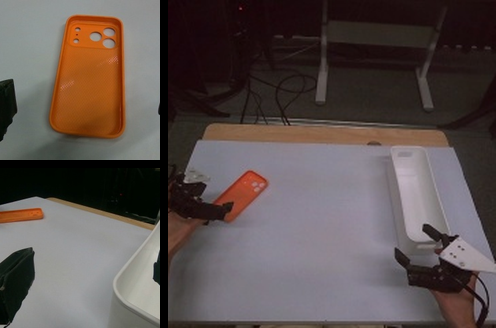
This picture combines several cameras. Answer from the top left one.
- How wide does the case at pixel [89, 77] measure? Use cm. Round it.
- 8 cm
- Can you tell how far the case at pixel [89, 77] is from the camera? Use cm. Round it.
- 17 cm
